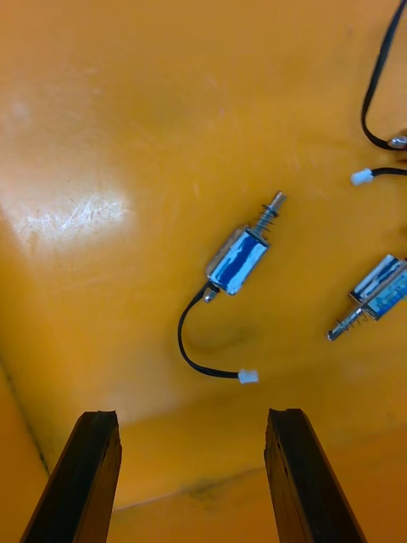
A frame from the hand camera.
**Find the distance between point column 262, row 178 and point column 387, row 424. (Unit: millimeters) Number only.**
160

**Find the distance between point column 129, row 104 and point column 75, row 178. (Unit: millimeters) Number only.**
42

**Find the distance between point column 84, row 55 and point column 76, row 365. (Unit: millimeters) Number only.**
147

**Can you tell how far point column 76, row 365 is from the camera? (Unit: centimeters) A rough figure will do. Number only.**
17

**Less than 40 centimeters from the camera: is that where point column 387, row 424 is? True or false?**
true

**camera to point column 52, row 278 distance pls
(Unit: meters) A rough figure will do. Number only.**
0.16

